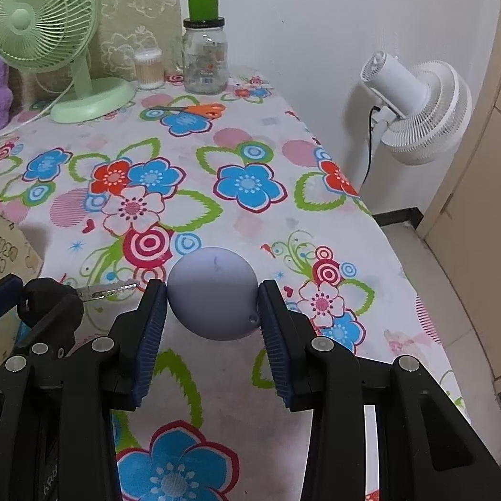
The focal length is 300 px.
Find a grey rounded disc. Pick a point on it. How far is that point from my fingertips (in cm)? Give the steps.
Where the fingertips would meet: at (214, 295), depth: about 12.9 cm
Grey rounded disc: at (212, 286), depth: about 11.8 cm
Forward = object depth - fingertip depth = 11.8 - 12.9 = -1.1 cm
Right of the fingertips: about -0.1 cm
Down from the fingertips: about -0.7 cm
Distance = sqrt(forward^2 + right^2 + down^2) = sqrt((-1.1)^2 + (-0.1)^2 + (-0.7)^2) = 1.3 cm
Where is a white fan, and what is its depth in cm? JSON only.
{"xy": [425, 118], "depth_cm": 49.9}
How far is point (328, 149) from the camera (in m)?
0.825
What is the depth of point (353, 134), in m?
0.799
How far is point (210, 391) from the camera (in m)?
0.181
